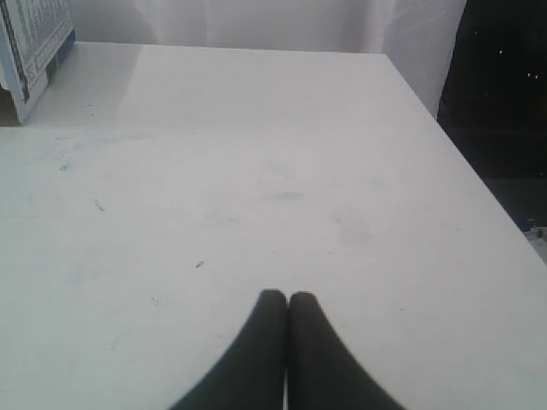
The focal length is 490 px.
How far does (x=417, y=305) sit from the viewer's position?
32.4 cm

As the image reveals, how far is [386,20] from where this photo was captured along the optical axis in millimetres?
723

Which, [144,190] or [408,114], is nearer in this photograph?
[144,190]

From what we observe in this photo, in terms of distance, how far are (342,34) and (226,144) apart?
1.212 feet

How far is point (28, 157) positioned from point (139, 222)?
141mm

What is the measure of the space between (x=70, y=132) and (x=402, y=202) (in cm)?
31.8

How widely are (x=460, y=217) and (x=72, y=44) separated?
0.534 meters

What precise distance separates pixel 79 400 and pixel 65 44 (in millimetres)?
492

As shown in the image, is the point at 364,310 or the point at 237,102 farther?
the point at 237,102

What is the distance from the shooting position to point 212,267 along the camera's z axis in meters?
0.340

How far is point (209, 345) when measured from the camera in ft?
0.947

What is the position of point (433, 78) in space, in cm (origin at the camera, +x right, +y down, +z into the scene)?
(26.1, -20.6, 79.2)

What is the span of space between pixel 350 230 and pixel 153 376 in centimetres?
18.3

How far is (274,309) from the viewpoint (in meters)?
0.104

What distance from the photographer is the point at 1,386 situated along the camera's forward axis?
26.2 cm

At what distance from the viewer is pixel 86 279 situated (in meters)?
0.325

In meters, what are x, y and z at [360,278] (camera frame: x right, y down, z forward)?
(0.061, 0.051, 0.341)

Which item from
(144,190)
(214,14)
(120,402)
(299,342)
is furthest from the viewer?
(214,14)

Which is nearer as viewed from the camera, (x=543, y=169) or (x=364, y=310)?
(x=364, y=310)

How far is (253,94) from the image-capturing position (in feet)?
1.889

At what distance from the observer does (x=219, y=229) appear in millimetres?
374

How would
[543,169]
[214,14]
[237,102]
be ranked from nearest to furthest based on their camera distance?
1. [237,102]
2. [214,14]
3. [543,169]

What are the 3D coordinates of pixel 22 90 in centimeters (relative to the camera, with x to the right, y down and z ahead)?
(-24.3, -11.1, 48.4)
